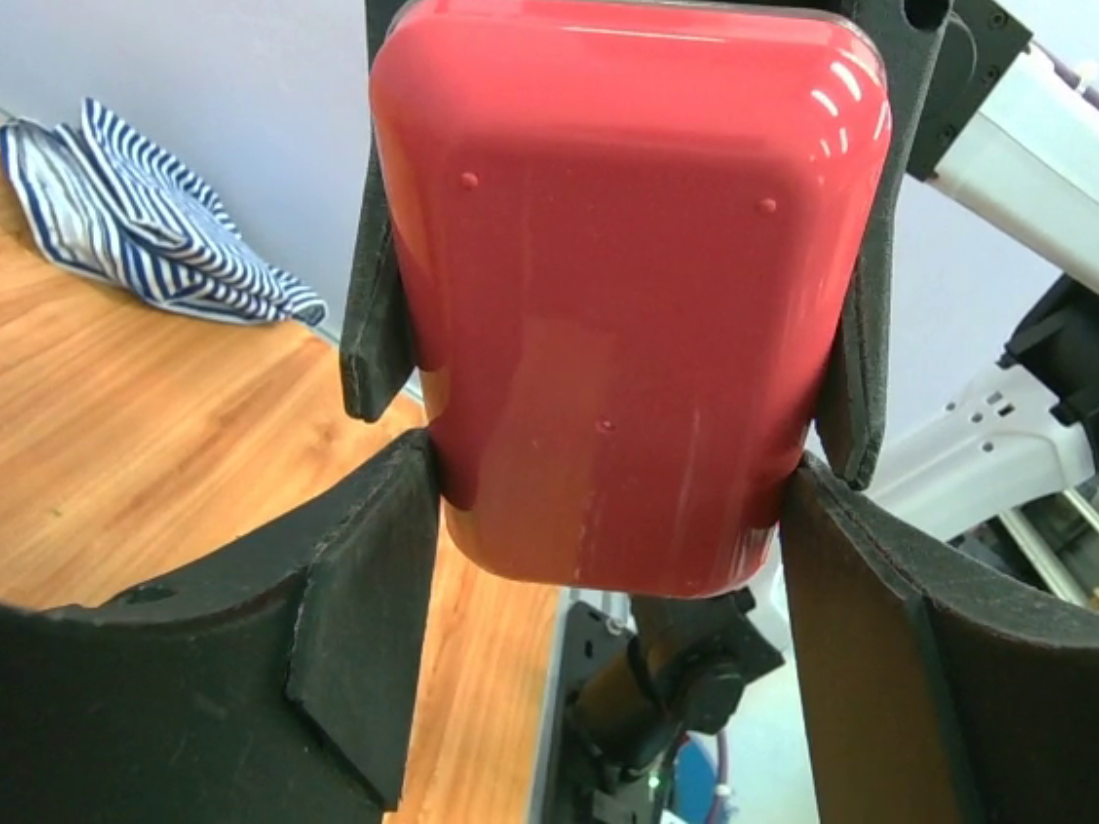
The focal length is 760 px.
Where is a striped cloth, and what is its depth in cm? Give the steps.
Pixel: (117, 211)
Edges: (0, 127), (270, 323)
Size in the image = sqrt((270 - 0)^2 + (323 - 127)^2) = 334 px
True size: about 22.6 cm
Depth = focal length * true size / size in the image = 760 * 22.6 / 334 = 51.4 cm
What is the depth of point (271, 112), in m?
0.634
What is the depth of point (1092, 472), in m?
0.378
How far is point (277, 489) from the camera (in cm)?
46.1
